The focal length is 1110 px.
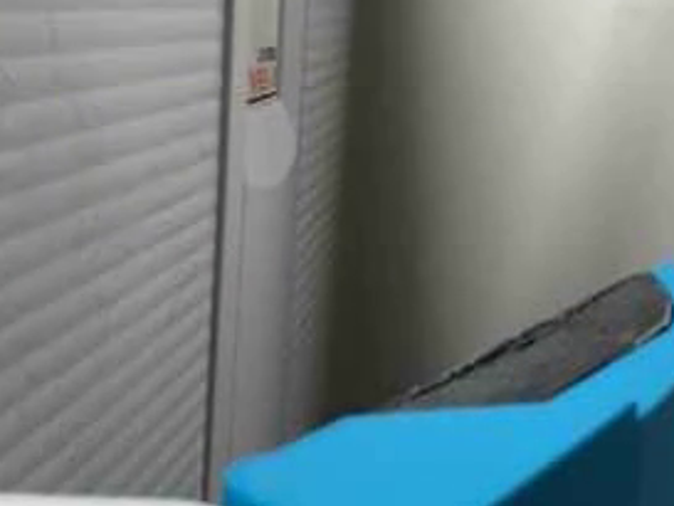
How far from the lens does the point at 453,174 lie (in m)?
0.39

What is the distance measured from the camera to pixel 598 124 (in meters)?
0.37

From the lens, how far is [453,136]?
0.39m

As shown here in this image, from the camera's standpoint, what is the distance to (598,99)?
0.37 metres

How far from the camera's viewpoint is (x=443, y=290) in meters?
0.40

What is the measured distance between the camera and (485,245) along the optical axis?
39.0 centimetres

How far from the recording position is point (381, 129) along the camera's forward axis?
39.4 cm

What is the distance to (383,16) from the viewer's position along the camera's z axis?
385mm
